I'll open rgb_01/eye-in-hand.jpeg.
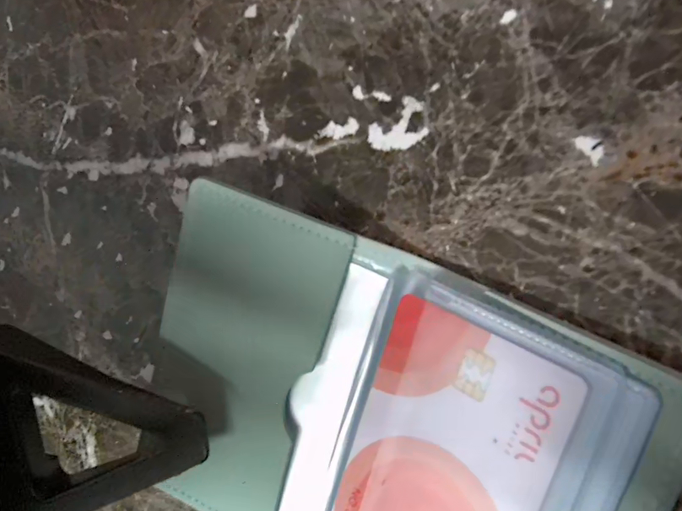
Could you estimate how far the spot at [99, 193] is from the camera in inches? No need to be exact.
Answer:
approx. 11 inches
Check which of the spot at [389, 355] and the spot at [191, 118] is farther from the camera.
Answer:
the spot at [191, 118]
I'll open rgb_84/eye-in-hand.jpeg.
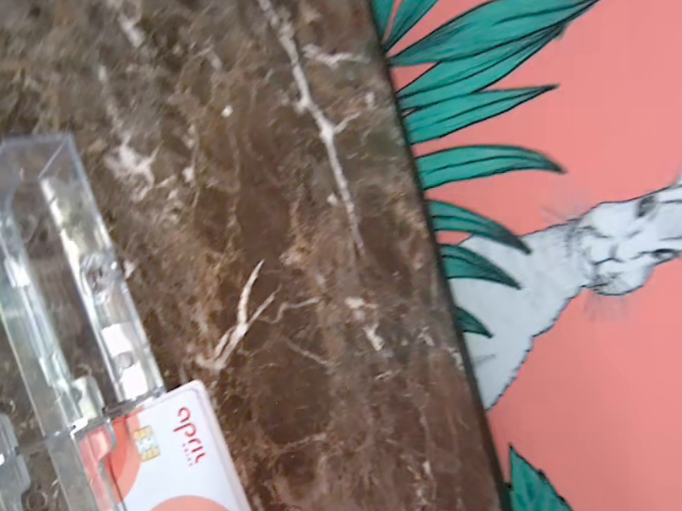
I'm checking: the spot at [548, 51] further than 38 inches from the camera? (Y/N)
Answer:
N
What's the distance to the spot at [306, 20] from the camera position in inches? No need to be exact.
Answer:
approx. 19 inches
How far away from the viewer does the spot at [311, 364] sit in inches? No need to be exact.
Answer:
approx. 15 inches
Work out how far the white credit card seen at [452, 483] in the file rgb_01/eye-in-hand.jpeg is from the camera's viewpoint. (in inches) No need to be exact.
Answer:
approx. 6 inches
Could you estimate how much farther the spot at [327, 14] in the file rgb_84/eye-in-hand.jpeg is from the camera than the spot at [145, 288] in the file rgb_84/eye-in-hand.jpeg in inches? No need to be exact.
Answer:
approx. 7 inches
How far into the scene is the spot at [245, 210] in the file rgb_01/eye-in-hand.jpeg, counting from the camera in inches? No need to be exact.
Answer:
approx. 7 inches
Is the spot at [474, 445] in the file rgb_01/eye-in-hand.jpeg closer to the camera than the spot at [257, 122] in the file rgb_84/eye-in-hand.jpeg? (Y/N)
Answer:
Y
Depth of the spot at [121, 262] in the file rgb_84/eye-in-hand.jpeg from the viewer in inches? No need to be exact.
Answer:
approx. 13 inches
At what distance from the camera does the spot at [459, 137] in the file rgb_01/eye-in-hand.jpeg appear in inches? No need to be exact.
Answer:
approx. 6 inches
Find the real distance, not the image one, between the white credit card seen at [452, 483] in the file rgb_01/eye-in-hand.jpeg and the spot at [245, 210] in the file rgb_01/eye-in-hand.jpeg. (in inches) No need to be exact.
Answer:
approx. 4 inches
